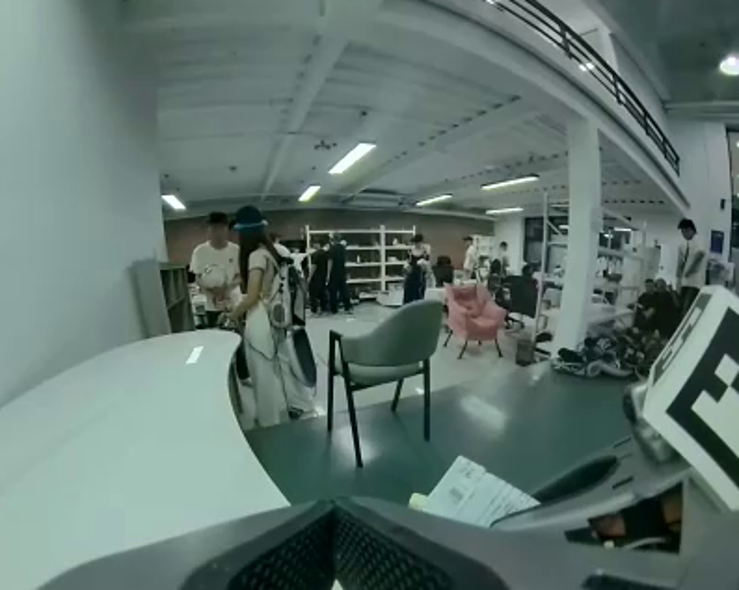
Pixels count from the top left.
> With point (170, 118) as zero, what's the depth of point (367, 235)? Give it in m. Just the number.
3.06
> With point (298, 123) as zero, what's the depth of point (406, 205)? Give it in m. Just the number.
2.81
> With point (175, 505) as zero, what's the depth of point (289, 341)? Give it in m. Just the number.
1.62
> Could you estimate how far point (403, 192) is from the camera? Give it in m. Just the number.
5.76
